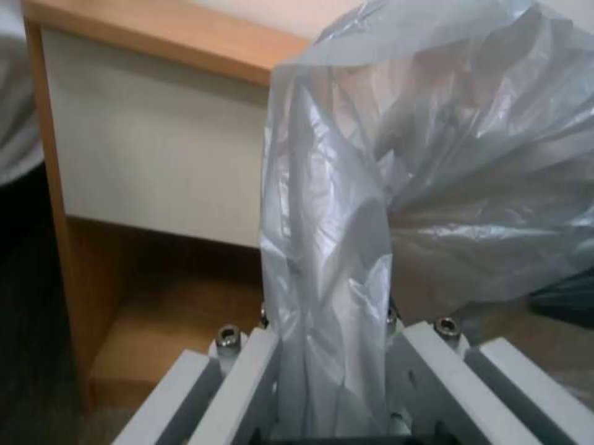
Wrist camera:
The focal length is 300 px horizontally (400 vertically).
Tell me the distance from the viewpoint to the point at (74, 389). Roughly 481 mm from the viewpoint.
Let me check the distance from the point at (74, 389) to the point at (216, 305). It's about 246 mm.
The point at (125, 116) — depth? The depth is 301 mm.
